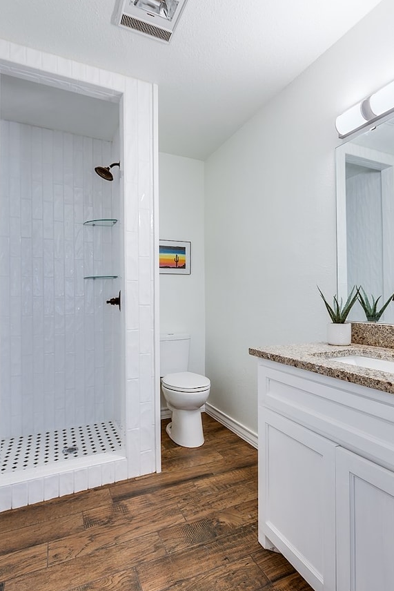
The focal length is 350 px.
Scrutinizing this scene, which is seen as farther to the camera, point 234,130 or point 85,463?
point 234,130

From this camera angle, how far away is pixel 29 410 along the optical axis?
105 inches

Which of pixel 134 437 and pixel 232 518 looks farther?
pixel 134 437

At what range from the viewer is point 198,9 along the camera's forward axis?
158 centimetres

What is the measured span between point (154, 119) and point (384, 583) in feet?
7.81

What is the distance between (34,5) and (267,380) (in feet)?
6.36

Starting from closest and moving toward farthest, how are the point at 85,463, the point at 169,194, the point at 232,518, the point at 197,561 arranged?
the point at 197,561 → the point at 232,518 → the point at 85,463 → the point at 169,194

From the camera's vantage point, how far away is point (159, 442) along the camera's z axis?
2192 millimetres

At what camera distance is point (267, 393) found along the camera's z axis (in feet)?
4.81

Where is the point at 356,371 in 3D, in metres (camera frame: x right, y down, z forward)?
(0.48, 0.23, 1.05)

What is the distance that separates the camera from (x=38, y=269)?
2.70 m

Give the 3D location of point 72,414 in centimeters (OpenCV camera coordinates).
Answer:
(-98, 94, 281)

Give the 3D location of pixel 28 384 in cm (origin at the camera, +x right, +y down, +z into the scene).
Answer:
(-126, 67, 267)

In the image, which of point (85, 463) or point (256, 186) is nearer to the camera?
point (85, 463)

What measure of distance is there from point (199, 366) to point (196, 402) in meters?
0.87

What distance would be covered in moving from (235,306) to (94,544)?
175 centimetres

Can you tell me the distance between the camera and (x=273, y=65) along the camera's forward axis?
6.42 ft

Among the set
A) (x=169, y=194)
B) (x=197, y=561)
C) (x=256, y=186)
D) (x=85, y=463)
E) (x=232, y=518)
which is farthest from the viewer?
(x=169, y=194)

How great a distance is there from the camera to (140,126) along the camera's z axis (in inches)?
85.1

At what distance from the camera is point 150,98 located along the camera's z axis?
2188 millimetres

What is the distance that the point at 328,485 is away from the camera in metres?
1.14

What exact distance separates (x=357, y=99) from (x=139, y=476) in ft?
7.75

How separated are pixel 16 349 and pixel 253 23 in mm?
2527
